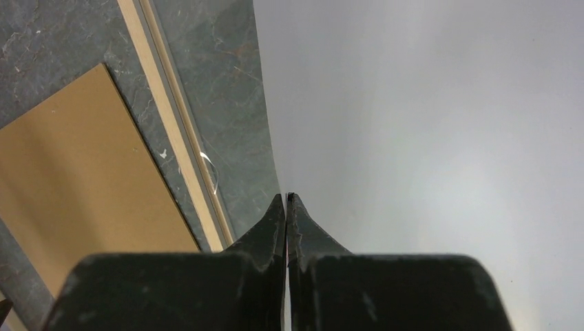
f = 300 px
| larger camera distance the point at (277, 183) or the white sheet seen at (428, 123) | The point at (277, 183). |
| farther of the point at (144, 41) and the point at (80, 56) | The point at (80, 56). |
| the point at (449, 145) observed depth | 9 inches. |
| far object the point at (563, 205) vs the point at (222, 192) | The point at (222, 192). |
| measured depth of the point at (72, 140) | 13 inches. |
